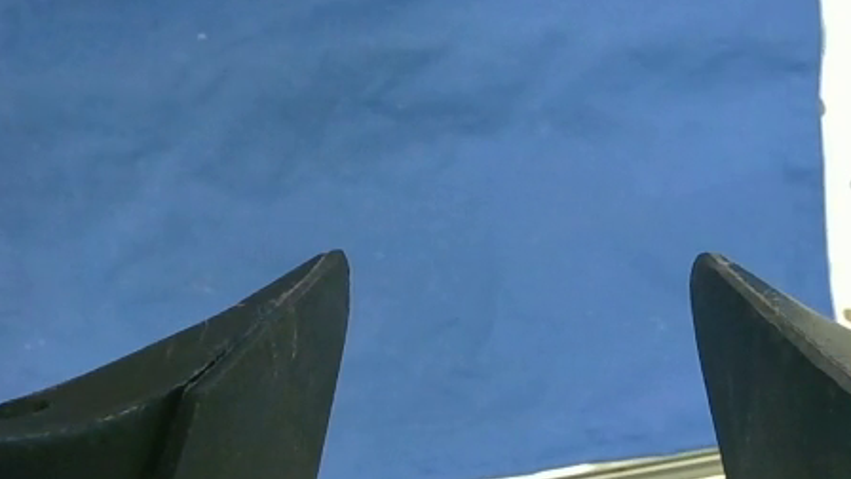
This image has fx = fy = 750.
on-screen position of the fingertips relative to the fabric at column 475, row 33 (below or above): Below.
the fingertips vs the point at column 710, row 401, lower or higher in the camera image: Higher.
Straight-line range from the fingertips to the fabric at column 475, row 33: 22.1 cm.
